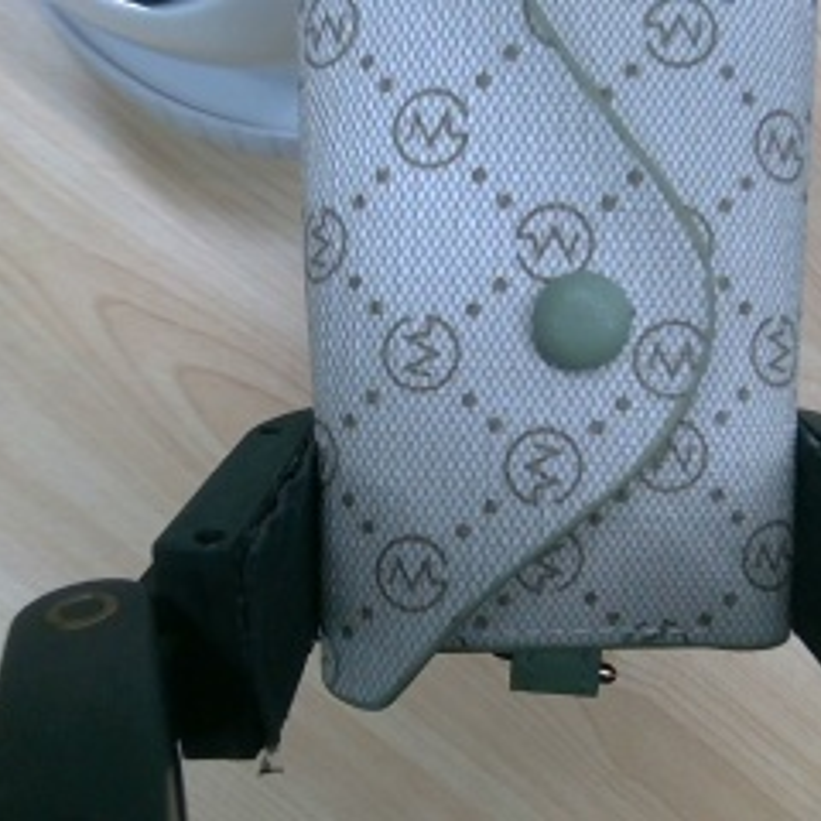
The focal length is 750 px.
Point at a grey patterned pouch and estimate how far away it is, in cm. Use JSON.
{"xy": [555, 145], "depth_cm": 7.7}
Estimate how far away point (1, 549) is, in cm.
20.0
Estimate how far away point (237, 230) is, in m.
0.211
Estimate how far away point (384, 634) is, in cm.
8.4
